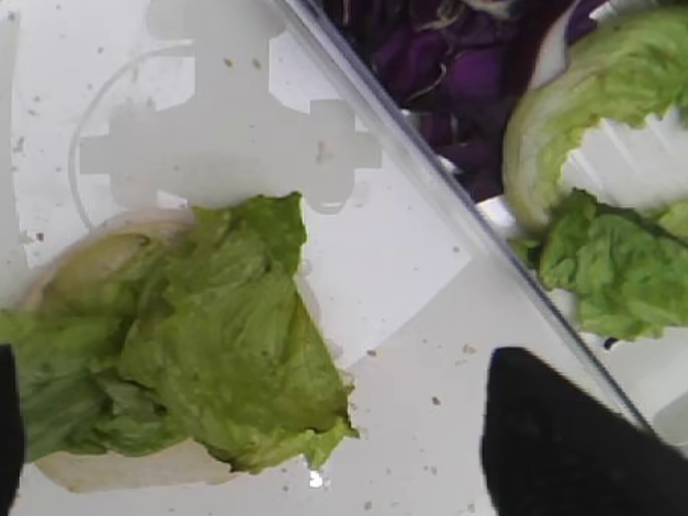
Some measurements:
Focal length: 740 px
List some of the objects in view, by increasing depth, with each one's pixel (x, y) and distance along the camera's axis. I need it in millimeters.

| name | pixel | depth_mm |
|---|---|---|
| bread bun | [114, 242] | 215 |
| green lettuce leaf | [526, 248] | 220 |

